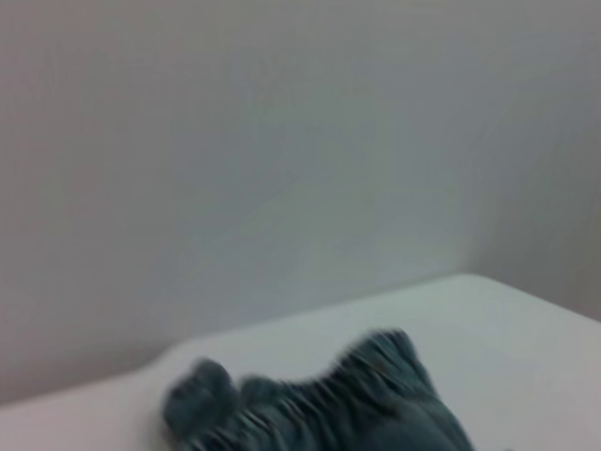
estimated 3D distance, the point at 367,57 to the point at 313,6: 71mm
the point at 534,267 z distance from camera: 827mm
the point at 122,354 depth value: 471mm
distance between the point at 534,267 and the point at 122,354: 556mm
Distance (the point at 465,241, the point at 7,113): 489mm
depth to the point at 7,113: 365mm
